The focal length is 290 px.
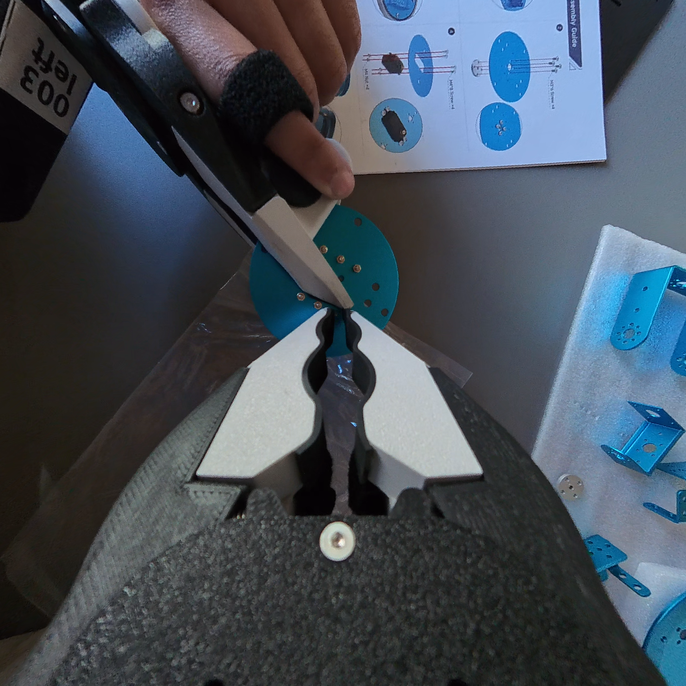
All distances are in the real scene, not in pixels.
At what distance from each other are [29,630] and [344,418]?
255 mm

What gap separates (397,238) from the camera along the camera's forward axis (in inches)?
8.46

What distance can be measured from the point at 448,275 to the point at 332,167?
0.425 feet

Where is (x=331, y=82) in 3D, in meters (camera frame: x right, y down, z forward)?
(-0.006, -0.122, 0.135)

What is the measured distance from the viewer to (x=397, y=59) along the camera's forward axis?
212 millimetres

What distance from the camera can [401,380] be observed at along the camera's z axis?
90mm

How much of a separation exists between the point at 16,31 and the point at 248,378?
6.03 inches

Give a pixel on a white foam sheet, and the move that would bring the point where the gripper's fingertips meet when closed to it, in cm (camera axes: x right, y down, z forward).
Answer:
[579,371], offset (18.5, 3.7, 7.2)

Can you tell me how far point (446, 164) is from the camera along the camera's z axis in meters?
0.217

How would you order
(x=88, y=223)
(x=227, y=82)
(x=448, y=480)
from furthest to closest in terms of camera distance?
(x=88, y=223)
(x=227, y=82)
(x=448, y=480)

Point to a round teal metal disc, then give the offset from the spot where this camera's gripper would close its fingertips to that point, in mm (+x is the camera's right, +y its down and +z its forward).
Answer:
(366, 256), offset (13, -31, 3)

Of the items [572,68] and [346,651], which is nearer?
[346,651]

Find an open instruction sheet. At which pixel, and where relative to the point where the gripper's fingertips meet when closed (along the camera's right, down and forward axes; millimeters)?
(482, 92), offset (106, -174, 65)

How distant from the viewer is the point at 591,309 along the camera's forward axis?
22.3 cm

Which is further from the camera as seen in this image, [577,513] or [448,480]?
[577,513]

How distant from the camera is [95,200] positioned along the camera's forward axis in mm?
197

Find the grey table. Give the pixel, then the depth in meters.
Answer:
(501,237), 0.221 meters

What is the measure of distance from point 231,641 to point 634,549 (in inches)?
13.08

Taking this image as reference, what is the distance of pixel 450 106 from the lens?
0.216 meters

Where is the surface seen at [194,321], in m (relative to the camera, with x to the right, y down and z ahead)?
(-0.105, -0.016, 0.203)

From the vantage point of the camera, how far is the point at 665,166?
0.231 m
